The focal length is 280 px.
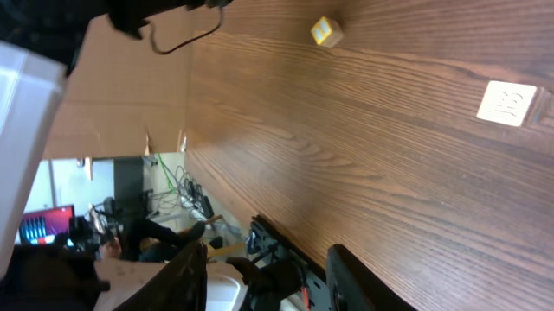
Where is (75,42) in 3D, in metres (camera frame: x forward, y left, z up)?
(0.203, 0.145, 0.082)

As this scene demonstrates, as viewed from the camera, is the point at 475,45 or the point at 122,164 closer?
the point at 475,45

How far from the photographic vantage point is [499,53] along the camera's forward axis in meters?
0.28

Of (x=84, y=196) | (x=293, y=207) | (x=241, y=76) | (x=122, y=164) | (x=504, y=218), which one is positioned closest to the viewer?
(x=504, y=218)

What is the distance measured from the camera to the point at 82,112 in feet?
2.27

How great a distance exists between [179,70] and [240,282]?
63.0 cm

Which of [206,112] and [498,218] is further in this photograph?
[206,112]

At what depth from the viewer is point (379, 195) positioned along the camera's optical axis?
402mm

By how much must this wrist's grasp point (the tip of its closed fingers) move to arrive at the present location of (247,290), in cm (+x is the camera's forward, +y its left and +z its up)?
(31.9, 4.0, -16.8)

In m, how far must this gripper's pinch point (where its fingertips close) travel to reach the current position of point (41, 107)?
0.21

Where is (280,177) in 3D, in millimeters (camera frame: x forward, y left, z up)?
(559, -13, -47)

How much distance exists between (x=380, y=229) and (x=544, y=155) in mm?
205

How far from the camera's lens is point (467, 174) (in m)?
0.32

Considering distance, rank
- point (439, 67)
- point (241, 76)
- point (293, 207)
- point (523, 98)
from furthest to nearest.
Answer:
1. point (241, 76)
2. point (293, 207)
3. point (439, 67)
4. point (523, 98)

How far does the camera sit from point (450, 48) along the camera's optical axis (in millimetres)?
317

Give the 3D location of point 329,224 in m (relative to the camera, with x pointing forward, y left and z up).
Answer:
(0.476, -0.093, -0.119)

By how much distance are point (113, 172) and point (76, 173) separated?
1.238 ft

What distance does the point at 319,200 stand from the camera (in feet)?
1.60

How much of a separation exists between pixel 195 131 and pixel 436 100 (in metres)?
0.65

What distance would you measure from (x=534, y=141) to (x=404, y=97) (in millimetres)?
138

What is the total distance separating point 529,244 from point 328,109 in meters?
0.29

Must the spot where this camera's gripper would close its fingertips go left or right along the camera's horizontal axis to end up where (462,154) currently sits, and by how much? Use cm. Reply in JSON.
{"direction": "right", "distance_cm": 21.5}

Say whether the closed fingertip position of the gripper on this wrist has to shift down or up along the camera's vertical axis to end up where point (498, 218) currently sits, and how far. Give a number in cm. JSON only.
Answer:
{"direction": "down", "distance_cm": 3.5}

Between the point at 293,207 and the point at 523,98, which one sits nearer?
the point at 523,98

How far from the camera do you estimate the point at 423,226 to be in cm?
35.8

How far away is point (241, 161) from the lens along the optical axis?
0.66 m

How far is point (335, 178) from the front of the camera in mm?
458
